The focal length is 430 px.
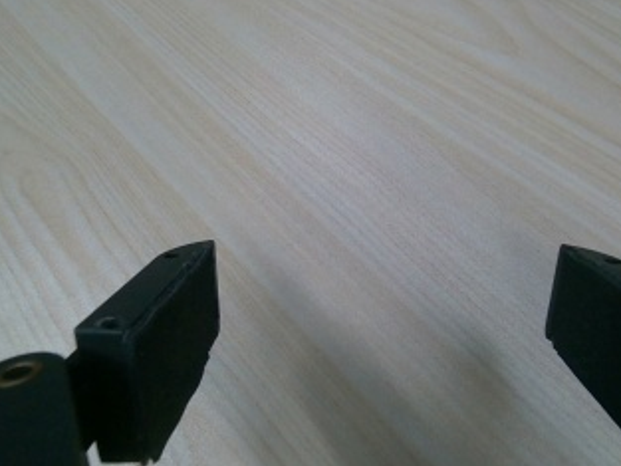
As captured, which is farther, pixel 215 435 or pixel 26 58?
pixel 26 58

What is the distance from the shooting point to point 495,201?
0.14 meters

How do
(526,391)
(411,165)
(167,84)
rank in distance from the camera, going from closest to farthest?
(526,391)
(411,165)
(167,84)

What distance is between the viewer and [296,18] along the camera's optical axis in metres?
0.18

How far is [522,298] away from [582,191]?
0.04 metres

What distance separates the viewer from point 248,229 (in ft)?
0.49

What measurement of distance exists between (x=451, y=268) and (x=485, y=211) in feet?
0.08

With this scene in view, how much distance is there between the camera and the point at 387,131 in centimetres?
15.7

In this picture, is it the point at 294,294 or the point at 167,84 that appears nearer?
the point at 294,294

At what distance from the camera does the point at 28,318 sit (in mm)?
145

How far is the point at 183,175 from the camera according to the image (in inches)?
6.26

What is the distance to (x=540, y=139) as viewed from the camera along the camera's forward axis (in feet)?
0.49

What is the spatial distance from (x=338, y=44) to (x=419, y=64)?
0.112 ft

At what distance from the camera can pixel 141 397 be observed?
65 mm

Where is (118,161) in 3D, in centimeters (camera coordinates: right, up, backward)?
(-7.1, 2.6, -16.4)

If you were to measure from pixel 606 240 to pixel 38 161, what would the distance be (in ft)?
0.67

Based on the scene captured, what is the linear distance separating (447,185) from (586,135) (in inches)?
2.18

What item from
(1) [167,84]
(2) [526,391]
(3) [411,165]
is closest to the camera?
(2) [526,391]

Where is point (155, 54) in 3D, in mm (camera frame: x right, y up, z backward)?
(-64, 74, -183)

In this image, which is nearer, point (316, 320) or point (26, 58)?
point (316, 320)

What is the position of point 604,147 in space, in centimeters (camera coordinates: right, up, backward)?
(10.5, 3.0, -14.6)

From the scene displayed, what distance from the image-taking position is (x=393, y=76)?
0.17 m

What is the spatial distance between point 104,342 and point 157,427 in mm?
18
